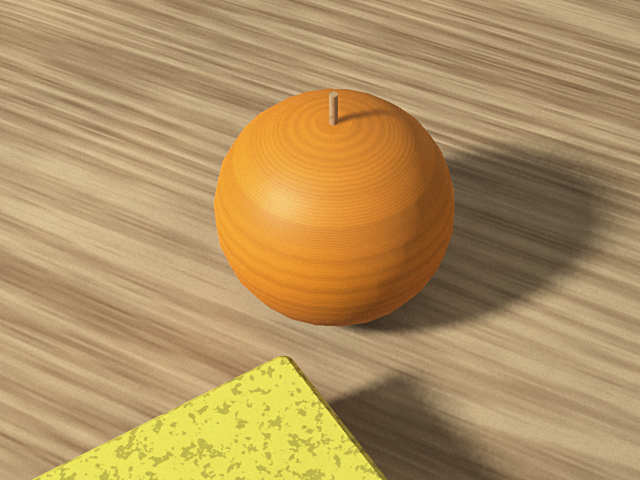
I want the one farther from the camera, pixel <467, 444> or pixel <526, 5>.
pixel <526, 5>
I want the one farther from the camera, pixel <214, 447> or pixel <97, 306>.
pixel <97, 306>
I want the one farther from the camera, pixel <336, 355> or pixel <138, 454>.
pixel <336, 355>
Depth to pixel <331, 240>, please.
~31.9 cm
